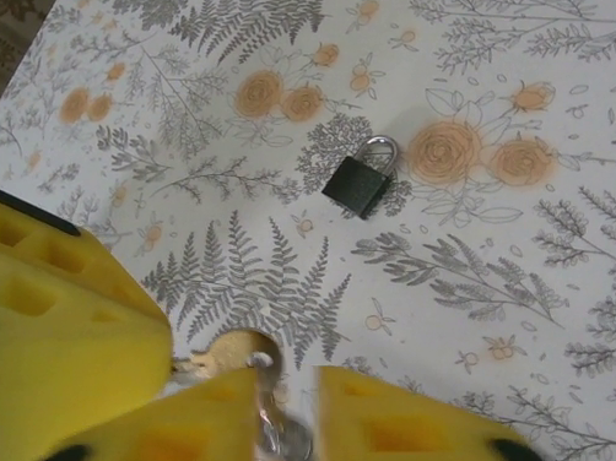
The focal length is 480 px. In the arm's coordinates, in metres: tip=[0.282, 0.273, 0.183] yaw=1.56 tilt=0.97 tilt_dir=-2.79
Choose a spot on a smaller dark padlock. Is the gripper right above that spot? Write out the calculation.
Smaller dark padlock: pixel (356, 185)
Going straight down, the gripper lands at: (448, 413)
Gap right in the image ≈ -0.030 m
Gap up in the image ≈ 0.124 m
Image right, in the arm's axes = (cos(yaw), sin(yaw)) = (cos(1.56), sin(1.56)) = (0.011, 1.000)
Image up, in the arm's axes = (-sin(yaw), cos(yaw)) = (-1.000, 0.011)
Move = gap right × image right + gap up × image up = -0.030 × (0.011, 1.000) + 0.124 × (-1.000, 0.011) = (-0.124, -0.029) m
Goal = tip + move = (0.282, 0.273) + (-0.124, -0.029) = (0.158, 0.244) m
Distance to move = √((-0.124)² + (-0.029)²) = 0.127 m
Lined up (within 0.02 m)? 0.127 ≥ 0.02, so no
